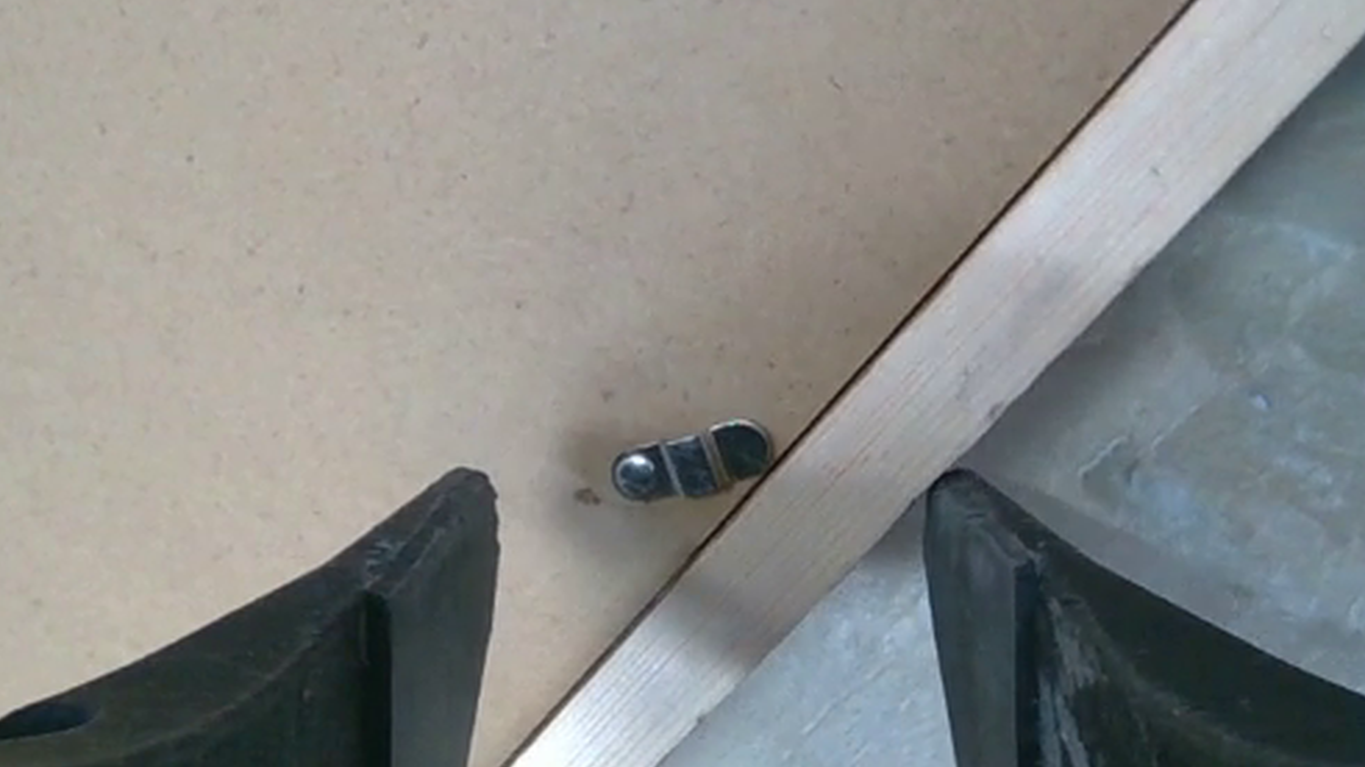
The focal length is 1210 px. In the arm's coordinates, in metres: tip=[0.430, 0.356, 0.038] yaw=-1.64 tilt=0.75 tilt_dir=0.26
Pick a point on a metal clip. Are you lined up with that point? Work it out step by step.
Metal clip: pixel (688, 468)
Spot straight below the gripper: (733, 470)
Gap right in the picture ≈ -0.006 m
Gap up in the picture ≈ 0.000 m
Picture right, in the arm's axes = (cos(yaw), sin(yaw)) = (cos(-1.64), sin(-1.64)) = (-0.069, -0.998)
Picture up, in the arm's axes = (-sin(yaw), cos(yaw)) = (0.998, -0.069)
Move = gap right × picture right + gap up × picture up = -0.006 × (-0.069, -0.998) + 0.000 × (0.998, -0.069) = (0.000, 0.006) m
New position = tip + move = (0.430, 0.356) + (0.000, 0.006) = (0.430, 0.362) m
Length of the move = √(0.000² + 0.006²) = 0.006 m
Lined up (within 0.02 m)? 0.006 < 0.02, so yes
